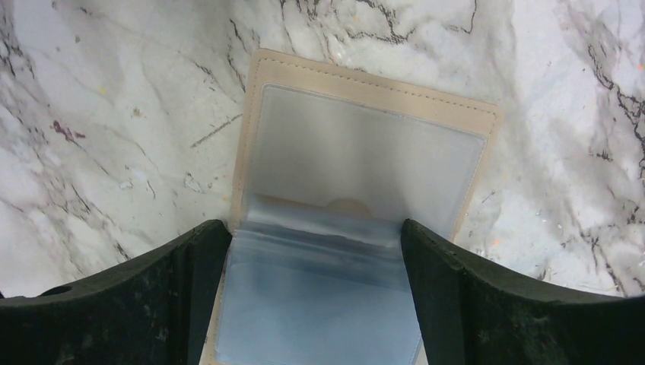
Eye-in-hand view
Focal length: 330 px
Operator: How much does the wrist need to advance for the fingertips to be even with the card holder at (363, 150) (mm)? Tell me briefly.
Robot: Around 22 mm to go.
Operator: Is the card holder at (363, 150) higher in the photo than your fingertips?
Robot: Yes.
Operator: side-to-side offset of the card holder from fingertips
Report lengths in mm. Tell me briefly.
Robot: 22 mm to the right, roughly.
